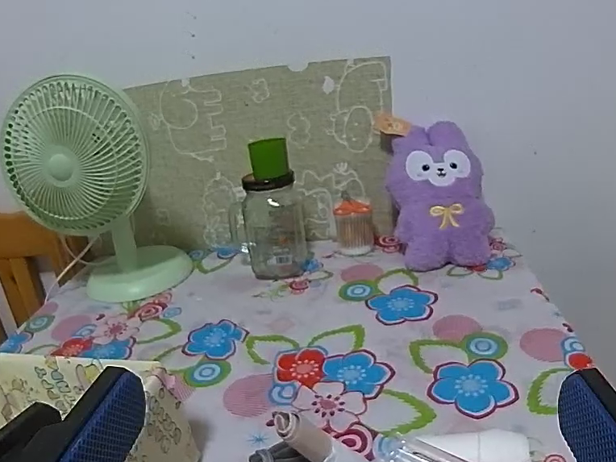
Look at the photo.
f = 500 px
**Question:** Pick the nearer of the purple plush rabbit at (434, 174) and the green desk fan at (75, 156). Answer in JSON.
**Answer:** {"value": "green desk fan"}

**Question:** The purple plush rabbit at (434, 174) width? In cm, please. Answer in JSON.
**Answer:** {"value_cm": 12}

